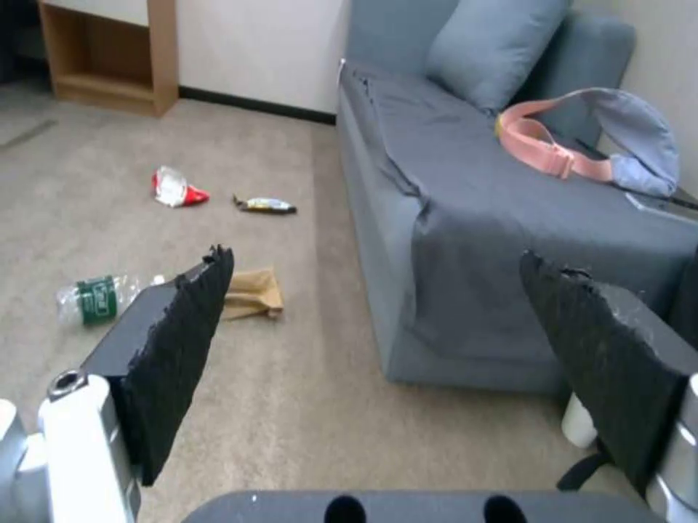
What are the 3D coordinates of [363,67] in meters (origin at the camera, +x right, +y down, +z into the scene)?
(0.051, -0.581, 1.402)

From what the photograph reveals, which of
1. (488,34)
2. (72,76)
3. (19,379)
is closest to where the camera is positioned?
(19,379)

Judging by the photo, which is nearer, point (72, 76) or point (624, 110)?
point (624, 110)

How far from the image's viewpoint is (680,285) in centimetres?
60.7

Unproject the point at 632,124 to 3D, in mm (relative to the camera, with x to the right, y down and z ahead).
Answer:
(700, -259, 876)

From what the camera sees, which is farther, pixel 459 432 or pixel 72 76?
pixel 72 76

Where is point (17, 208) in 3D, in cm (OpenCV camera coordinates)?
(-83.8, -10.4, 88.3)

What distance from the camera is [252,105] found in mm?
1873

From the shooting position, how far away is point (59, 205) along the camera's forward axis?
36.30 inches

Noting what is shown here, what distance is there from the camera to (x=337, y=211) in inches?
48.38

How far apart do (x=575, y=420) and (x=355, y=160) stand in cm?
69.8

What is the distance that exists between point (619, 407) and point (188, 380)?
0.10 meters

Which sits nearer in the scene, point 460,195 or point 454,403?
point 460,195

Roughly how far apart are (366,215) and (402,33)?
108.8 cm

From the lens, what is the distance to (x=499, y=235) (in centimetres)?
54.3

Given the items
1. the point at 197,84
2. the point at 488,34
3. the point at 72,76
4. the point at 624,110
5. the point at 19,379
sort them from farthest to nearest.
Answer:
the point at 197,84 → the point at 72,76 → the point at 488,34 → the point at 624,110 → the point at 19,379

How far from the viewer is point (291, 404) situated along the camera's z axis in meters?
0.64

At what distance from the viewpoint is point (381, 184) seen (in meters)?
0.68

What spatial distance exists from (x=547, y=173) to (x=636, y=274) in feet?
0.86

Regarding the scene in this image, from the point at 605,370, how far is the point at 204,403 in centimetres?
62.4

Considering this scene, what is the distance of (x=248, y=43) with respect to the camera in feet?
5.76

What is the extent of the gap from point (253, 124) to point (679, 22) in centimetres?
154.9

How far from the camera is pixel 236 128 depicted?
5.366 ft
